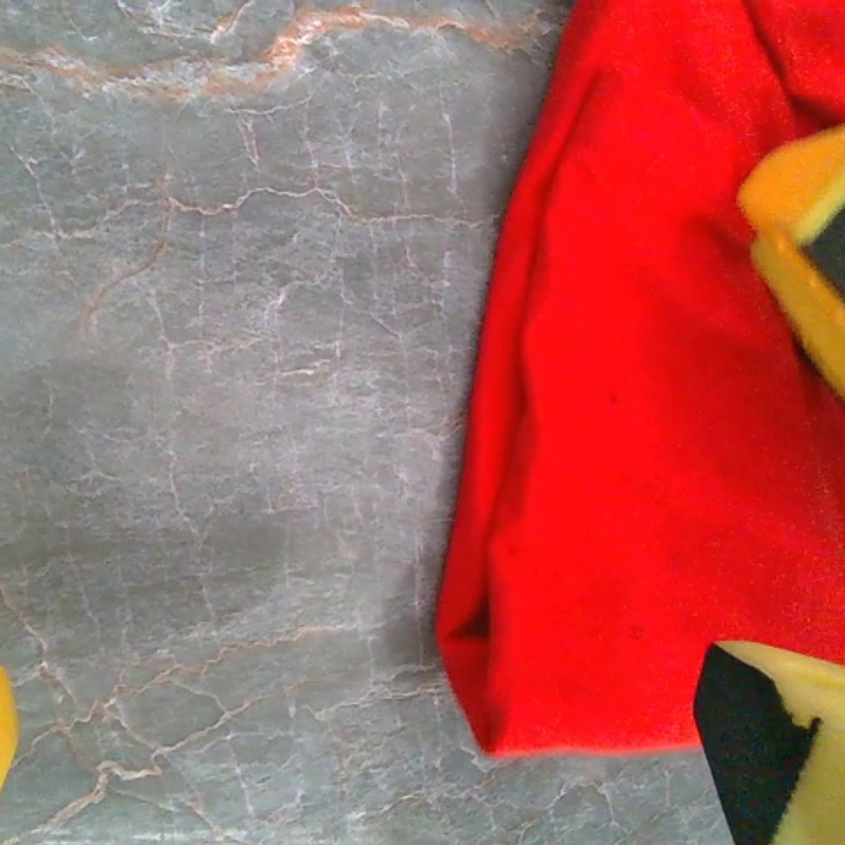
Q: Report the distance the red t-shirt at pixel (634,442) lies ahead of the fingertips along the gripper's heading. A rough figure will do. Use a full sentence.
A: The fingertips would draw level with the red t-shirt at pixel (634,442) after a forward move of 106 millimetres.
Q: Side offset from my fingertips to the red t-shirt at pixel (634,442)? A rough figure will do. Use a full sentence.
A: The left-right offset of the red t-shirt at pixel (634,442) with respect to the end effector is 80 millimetres to the right.
